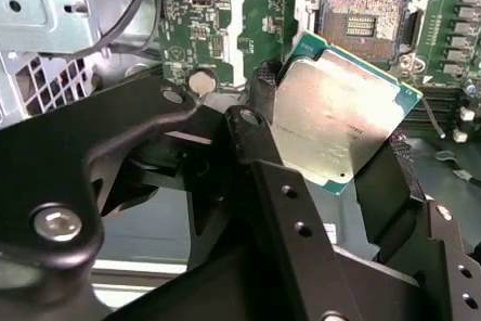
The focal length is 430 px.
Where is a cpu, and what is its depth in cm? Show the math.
Location: (340, 110)
Opposite edges: (276, 84), (381, 145)
Apparent size = sqrt((381 - 276)**2 + (145 - 84)**2) = 121 px
Actual size ~ 4.3 cm
Depth = focal length * actual size / apparent size = 430 * 4.3 / 121 = 15.3 cm
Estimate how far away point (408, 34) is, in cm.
30.1
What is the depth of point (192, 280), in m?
0.068
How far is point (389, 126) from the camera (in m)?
0.147
